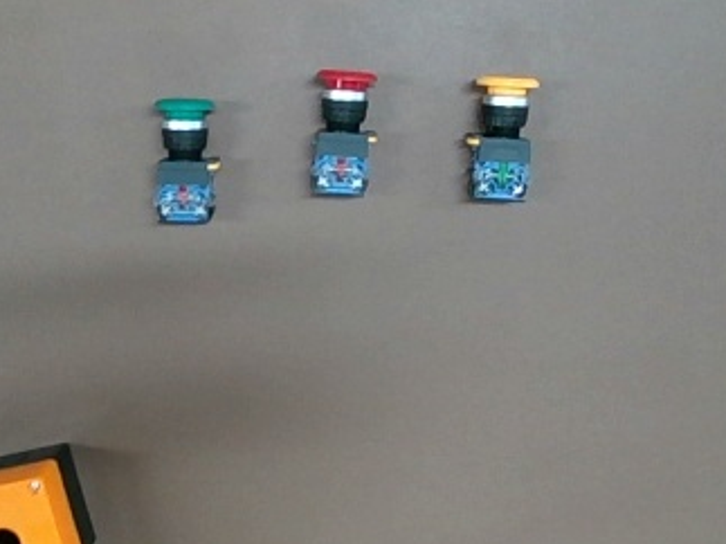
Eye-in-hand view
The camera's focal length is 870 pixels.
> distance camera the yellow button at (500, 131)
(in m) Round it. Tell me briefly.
The yellow button at (500, 131) is at a depth of 0.56 m.
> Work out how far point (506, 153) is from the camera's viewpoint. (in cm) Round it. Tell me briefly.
The z-distance from the camera to point (506, 153) is 56 cm.
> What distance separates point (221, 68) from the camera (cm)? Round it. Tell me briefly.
The z-distance from the camera to point (221, 68) is 56 cm.
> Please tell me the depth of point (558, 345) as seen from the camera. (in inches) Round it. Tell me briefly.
Relative to the camera, point (558, 345) sits at a depth of 24 in.
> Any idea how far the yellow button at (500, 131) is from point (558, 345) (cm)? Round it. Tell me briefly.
Going straight from the yellow button at (500, 131) to point (558, 345) covers 15 cm.
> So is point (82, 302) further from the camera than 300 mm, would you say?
yes
